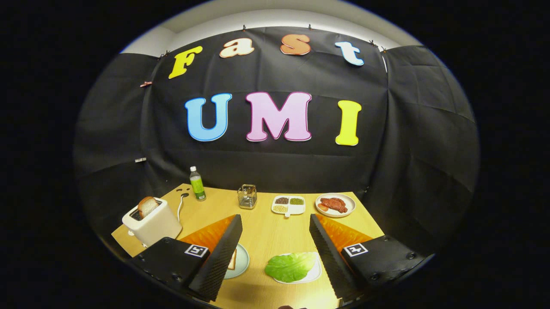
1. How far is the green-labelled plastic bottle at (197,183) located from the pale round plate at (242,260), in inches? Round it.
20 in.
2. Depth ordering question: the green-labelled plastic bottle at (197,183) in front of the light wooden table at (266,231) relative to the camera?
No.
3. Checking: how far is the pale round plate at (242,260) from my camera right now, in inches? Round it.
12 in.
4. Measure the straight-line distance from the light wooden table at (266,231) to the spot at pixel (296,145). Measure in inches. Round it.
21 in.
